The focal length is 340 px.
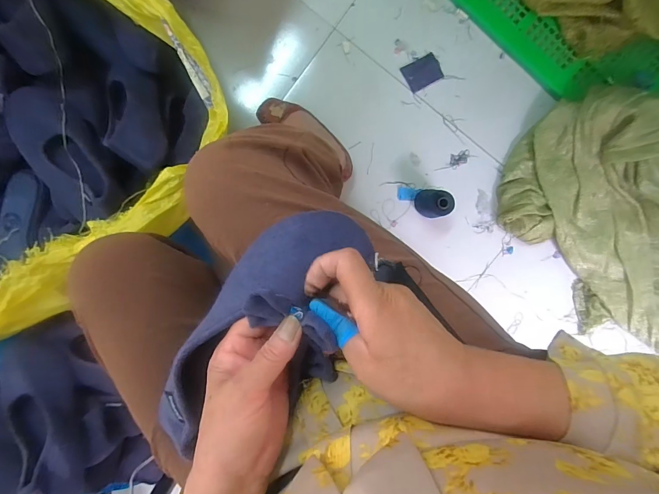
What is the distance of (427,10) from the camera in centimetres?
75.2

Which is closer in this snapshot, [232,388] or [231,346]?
[232,388]

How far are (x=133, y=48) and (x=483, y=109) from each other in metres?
0.706

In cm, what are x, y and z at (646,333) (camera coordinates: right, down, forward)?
(73.5, 20.1, 78.8)

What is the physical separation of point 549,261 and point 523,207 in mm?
169

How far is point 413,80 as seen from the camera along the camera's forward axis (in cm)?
75.4

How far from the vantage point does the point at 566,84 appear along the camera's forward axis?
73.0cm

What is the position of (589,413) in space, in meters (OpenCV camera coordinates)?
(0.158, 0.101, 0.206)

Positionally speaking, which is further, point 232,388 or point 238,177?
point 238,177

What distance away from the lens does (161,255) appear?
36.9cm

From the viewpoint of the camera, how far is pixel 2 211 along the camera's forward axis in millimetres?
576

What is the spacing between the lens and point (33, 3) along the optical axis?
51.9 cm

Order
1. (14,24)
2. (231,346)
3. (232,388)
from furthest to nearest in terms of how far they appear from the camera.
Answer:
(14,24)
(231,346)
(232,388)

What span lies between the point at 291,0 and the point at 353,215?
685mm

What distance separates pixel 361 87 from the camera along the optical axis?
778 mm

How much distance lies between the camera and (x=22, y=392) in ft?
1.684

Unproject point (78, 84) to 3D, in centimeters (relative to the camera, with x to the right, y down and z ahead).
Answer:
(-42.4, -27.4, 57.3)

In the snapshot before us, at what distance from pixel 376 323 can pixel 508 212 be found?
0.668 meters

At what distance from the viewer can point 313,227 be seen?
258mm

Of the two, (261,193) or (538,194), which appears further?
(538,194)

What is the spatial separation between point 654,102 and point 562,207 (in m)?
0.240

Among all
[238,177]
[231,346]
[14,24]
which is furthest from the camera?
[14,24]

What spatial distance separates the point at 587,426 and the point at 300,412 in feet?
0.656
